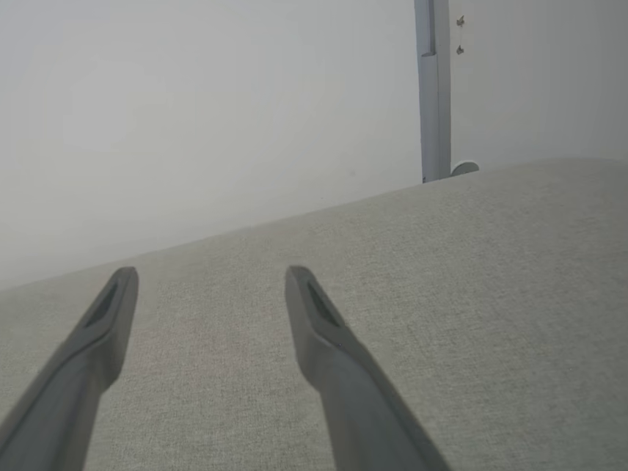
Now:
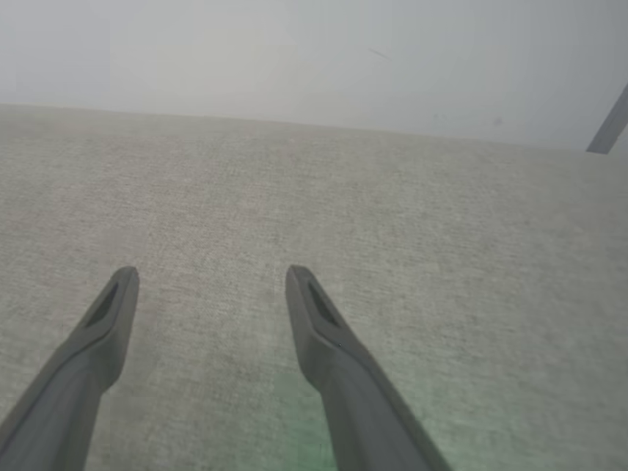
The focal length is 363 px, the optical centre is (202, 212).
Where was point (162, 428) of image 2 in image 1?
[156, 438]
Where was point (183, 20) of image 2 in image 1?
[127, 188]
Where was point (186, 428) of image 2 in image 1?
[166, 434]
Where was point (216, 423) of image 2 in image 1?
[178, 427]
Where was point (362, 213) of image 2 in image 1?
[241, 296]
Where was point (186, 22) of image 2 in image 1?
[129, 188]
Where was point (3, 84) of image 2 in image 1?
[14, 268]
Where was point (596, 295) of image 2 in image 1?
[349, 302]
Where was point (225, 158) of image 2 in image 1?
[169, 284]
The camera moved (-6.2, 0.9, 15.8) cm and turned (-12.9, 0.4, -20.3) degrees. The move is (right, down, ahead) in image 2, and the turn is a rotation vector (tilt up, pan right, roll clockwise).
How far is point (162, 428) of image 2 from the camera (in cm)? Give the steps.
In image 1: (156, 438)
Lens distortion: small
Corrected for the turn = (156, 438) rotated by (12.9, -0.4, 20.3) degrees = (103, 312)
Shift in y = 312 - 428 = -116 px
Pixels from centre = 312 - 212 = 100 px
Depth = (focal length · move down - pixels from centre · move ahead) / shift = (363 · 0.9 - 100 · 15.8) / (-116) = (326.7 - 1580) / (-116) = -1253.3 / (-116) = 10.8 cm
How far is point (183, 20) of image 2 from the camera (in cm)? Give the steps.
In image 1: (127, 188)
Lens distortion: small
Corrected for the turn = (127, 188) rotated by (12.9, -0.4, 20.3) degrees = (149, 78)
Shift in y = 78 - 20 = 58 px
Pixels from centre = 78 - 212 = -134 px
Depth = (focal length · move down - pixels from centre · move ahead) / shift = (363 · 0.9 - (-134) · 15.8) / 58 = (326.7 - (-2117.2)) / 58 = 2443.9 / 58 = 42.1 cm
